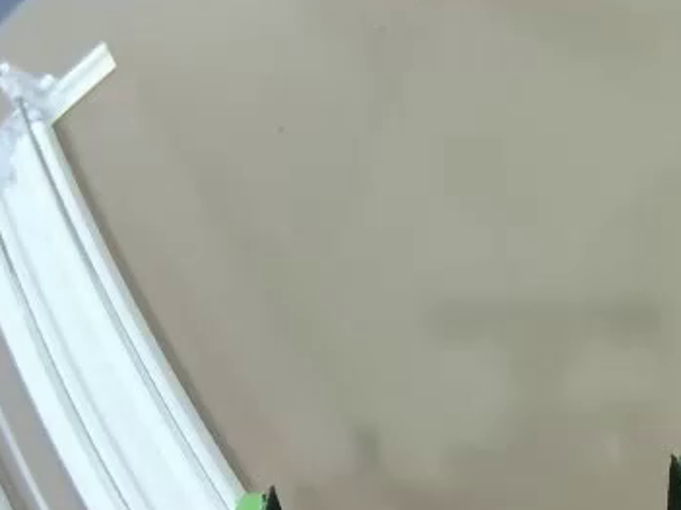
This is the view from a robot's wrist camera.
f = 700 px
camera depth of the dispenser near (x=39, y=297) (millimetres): 299
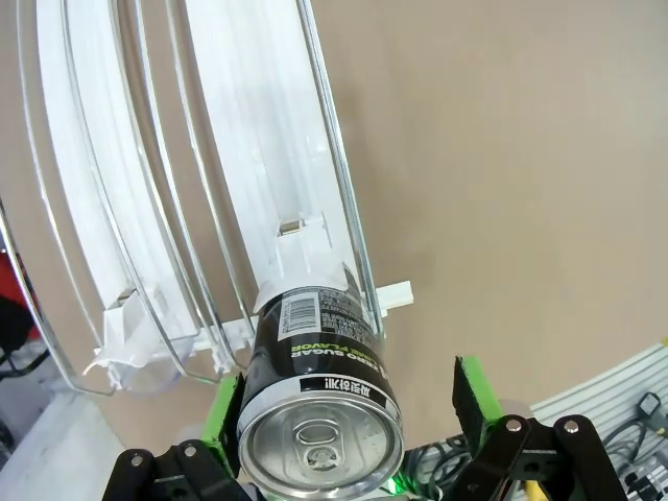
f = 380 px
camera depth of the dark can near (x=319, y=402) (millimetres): 106
